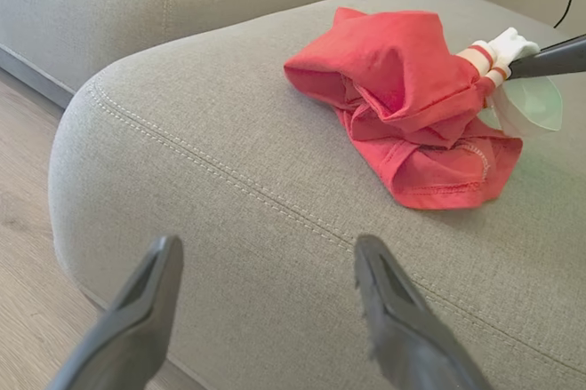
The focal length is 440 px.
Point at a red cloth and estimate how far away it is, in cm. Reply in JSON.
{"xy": [403, 91], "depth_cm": 28.7}
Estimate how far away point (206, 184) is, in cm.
32.8
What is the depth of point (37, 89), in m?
0.889
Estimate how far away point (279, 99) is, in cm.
37.5
